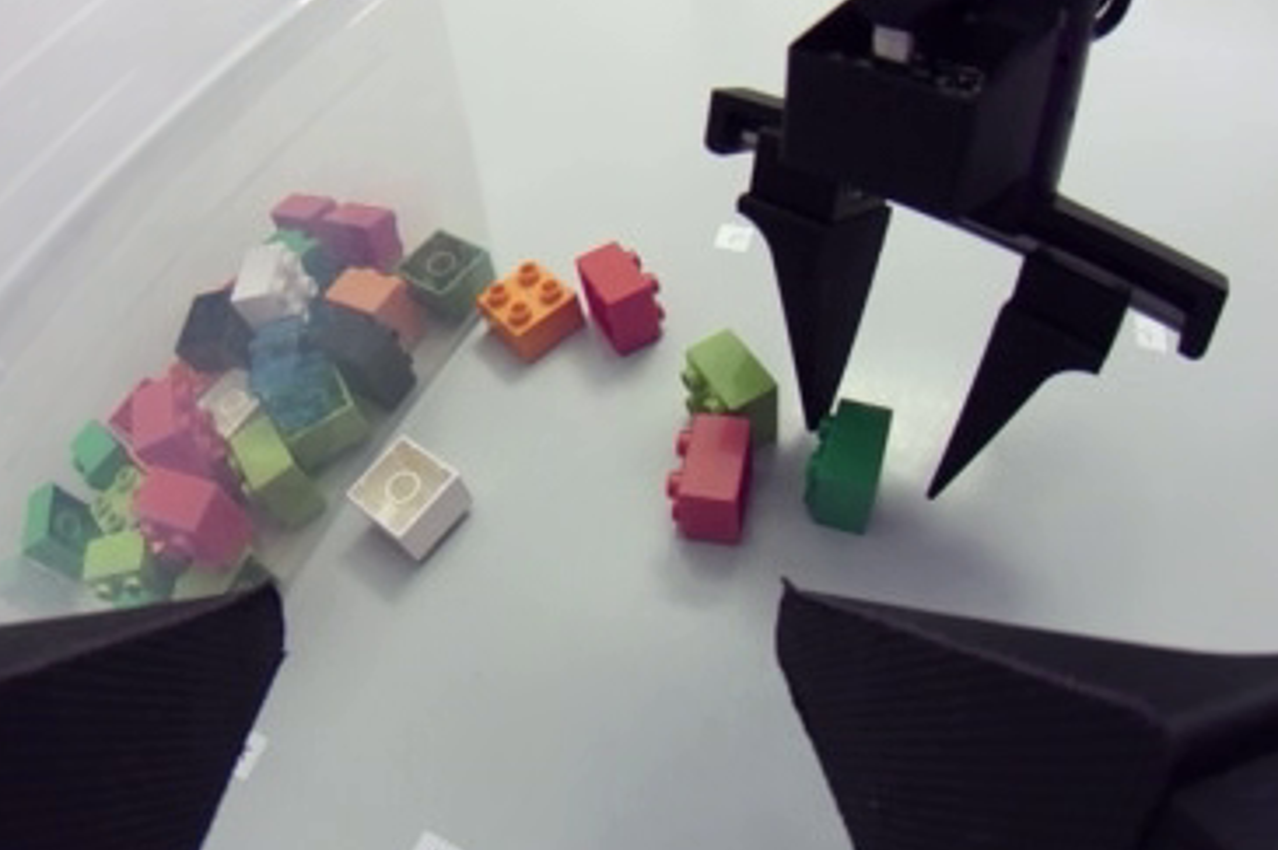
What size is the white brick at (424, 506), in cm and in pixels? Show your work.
Actual size ≈ 3.9 cm
Edges: (376, 463), (451, 531)
Apparent size = sqrt((451 - 376)^2 + (531 - 463)^2) = 101 px
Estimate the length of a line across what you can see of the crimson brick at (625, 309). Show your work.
Actual size ≈ 4.3 cm
Edges: (607, 247), (637, 351)
Apparent size = sqrt((637 - 607)^2 + (351 - 247)^2) = 108 px
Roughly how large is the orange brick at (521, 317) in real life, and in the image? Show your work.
Actual size ≈ 3.7 cm
Edges: (494, 338), (567, 284)
Apparent size = sqrt((567 - 494)^2 + (338 - 284)^2) = 91 px
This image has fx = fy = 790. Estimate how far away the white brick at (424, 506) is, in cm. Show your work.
Depth = focal length * actual size / apparent size = 790 * 3.9 / 101 = 30.5 cm
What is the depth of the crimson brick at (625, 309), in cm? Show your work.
Depth = focal length * actual size / apparent size = 790 * 4.3 / 108 = 31.5 cm
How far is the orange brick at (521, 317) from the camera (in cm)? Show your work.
Depth = focal length * actual size / apparent size = 790 * 3.7 / 91 = 32.1 cm
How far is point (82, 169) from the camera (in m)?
0.308
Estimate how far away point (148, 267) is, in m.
0.189
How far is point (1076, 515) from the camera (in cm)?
22.8
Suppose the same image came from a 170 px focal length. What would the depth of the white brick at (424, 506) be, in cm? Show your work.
Depth = focal length * actual size / apparent size = 170 * 3.9 / 101 = 6.6 cm
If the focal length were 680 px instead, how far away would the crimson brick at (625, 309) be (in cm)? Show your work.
Depth = focal length * actual size / apparent size = 680 * 4.3 / 108 = 27.1 cm
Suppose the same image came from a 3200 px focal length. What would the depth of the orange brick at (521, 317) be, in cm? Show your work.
Depth = focal length * actual size / apparent size = 3200 * 3.7 / 91 = 130.1 cm
